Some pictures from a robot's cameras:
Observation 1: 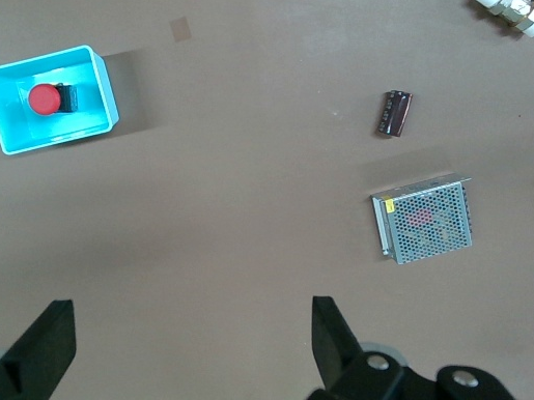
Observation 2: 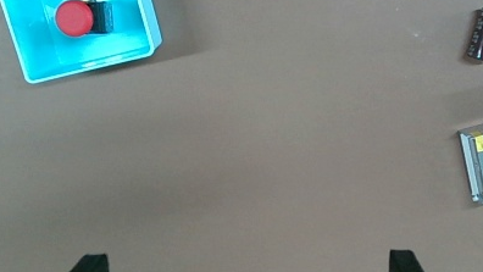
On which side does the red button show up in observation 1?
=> left
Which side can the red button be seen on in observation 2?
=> left
